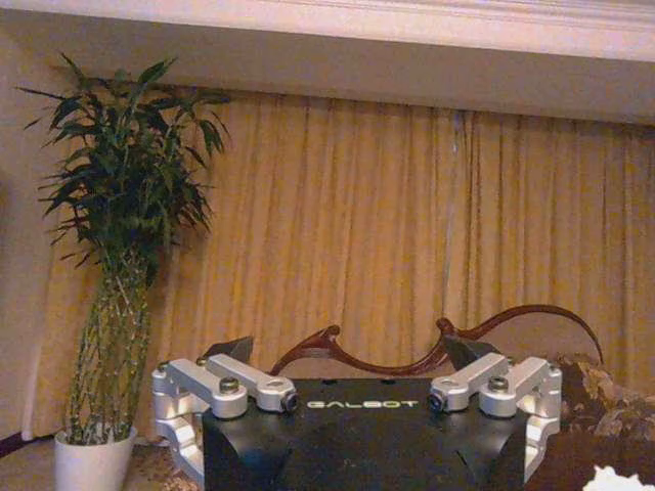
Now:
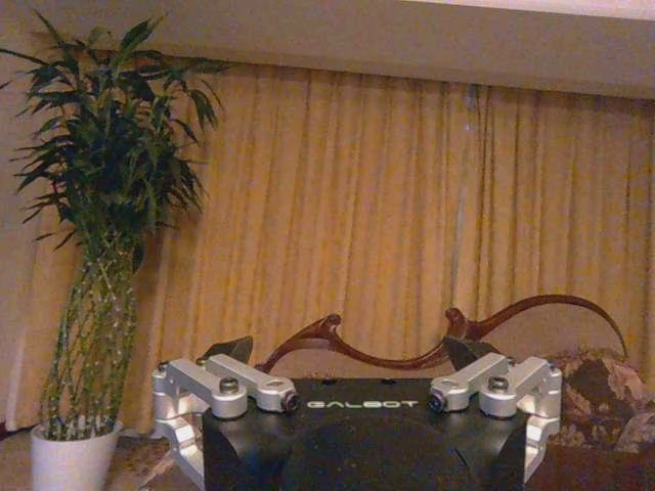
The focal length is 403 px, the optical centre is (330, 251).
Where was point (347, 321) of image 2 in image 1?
[345, 332]
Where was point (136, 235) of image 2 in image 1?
[150, 254]
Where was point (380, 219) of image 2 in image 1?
[375, 236]
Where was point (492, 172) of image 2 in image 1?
[479, 191]
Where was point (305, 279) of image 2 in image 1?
[305, 293]
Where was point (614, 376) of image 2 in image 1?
[588, 379]
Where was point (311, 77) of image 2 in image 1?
[309, 105]
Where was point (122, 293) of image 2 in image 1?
[137, 307]
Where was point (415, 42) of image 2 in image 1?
[404, 75]
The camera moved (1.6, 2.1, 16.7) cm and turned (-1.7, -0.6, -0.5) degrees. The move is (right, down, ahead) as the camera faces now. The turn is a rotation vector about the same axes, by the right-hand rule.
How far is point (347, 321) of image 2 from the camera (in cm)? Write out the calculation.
Same point in image 1: (345, 332)
Lens distortion: small
Without the rotation = (345, 332) rotated by (1.7, 0.6, 0.5) degrees = (348, 320)
Disparity in x = 348 - 347 = 1 px, too small to triangulate
Depth by eye ≈ 236.8 cm
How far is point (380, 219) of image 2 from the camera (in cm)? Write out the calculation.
Same point in image 1: (375, 236)
Lens distortion: small
Without the rotation = (375, 236) rotated by (1.7, 0.6, 0.5) degrees = (380, 224)
Disparity in y = 224 - 219 = 5 px, too small to triangulate
Depth by eye ≈ 242.5 cm
